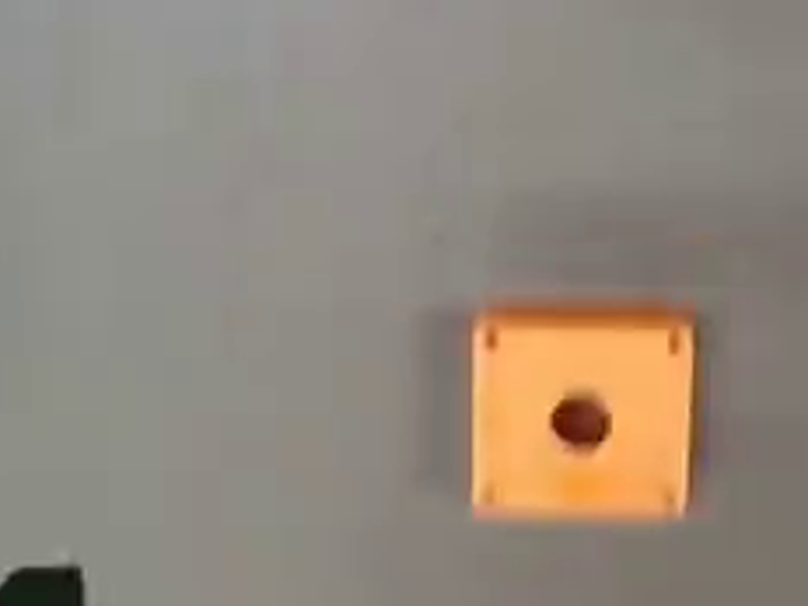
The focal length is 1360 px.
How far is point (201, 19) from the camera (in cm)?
48.8
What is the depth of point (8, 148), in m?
0.495
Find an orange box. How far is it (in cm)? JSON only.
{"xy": [582, 394], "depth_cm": 48.5}
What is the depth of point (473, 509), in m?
0.523
